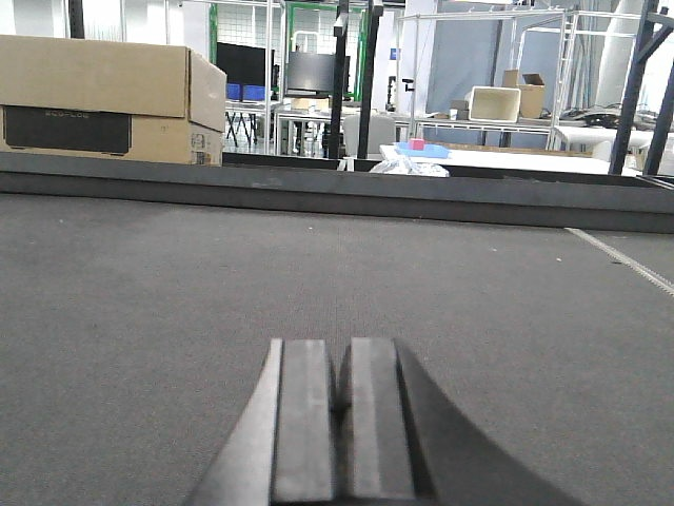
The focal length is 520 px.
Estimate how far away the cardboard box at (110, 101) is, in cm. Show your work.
Actual size ~ 20.9 cm
Edge pixels: (106, 158), (115, 42)
Apparent size = sqrt((115 - 106)**2 + (158 - 42)**2) = 116 px
Distance = focal length * actual size / apparent size = 520 * 20.9 / 116 = 93.7 cm
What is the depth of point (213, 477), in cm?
7.8
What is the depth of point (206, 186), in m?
0.98
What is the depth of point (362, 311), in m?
0.57
